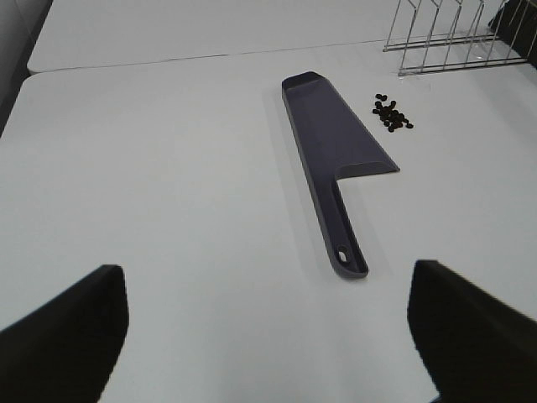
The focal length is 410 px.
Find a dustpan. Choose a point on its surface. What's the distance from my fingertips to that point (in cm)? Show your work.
Where the fingertips would meet: at (266, 292), depth ≈ 12.1 cm
Dustpan: at (336, 168), depth ≈ 49.2 cm
Forward = object depth − fingertip depth = 49.2 − 12.1 = 37.1 cm
Right of the fingertips ≈ 8.2 cm
Down from the fingertips ≈ -4.9 cm
Distance = √(forward² + right² + down²) = √(37.1² + 8.2² + (-4.9)²) = 38.3 cm
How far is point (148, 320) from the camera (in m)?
0.370
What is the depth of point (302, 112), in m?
0.562
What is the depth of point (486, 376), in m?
0.087
